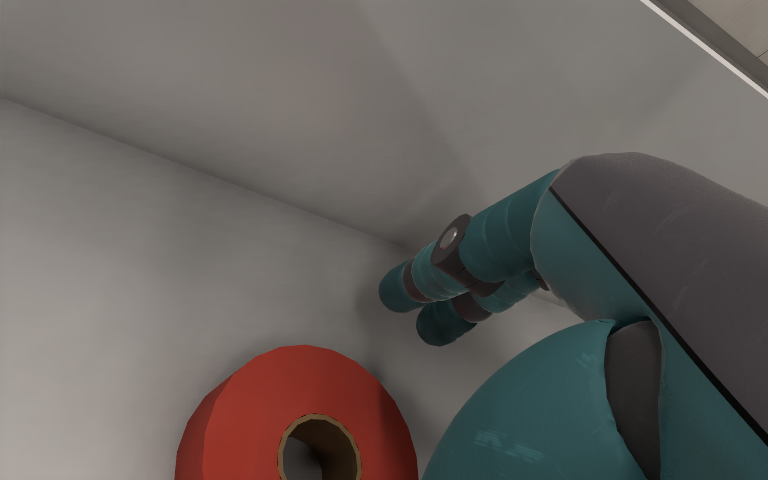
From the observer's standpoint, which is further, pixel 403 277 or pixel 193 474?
pixel 403 277

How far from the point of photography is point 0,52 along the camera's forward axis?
0.184m

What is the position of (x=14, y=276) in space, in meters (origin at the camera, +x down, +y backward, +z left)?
(0.010, -0.176, 0.098)

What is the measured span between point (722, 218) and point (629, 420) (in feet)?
0.098

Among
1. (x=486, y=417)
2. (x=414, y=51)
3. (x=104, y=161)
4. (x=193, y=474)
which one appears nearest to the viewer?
(x=486, y=417)

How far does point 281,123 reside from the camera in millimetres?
210

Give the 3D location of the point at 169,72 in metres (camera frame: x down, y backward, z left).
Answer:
(-0.048, -0.191, 0.062)

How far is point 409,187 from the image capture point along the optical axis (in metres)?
0.238

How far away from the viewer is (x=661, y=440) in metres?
0.072

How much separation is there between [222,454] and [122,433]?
29 mm

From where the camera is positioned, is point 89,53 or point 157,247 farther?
point 157,247

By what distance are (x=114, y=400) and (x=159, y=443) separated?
0.65 inches

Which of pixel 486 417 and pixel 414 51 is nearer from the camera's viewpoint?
pixel 486 417

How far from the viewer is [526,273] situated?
0.181 metres

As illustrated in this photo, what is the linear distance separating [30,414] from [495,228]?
0.121m

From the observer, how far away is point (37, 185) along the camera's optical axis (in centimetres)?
19.2

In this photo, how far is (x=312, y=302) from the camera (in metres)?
0.231

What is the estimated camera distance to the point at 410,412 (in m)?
0.233

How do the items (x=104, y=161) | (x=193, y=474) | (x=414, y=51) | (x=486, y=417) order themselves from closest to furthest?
(x=486, y=417)
(x=193, y=474)
(x=414, y=51)
(x=104, y=161)

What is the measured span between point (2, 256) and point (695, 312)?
0.171 metres

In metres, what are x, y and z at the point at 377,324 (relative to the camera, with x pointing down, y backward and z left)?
(0.031, -0.244, 0.002)

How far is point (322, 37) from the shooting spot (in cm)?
18.2
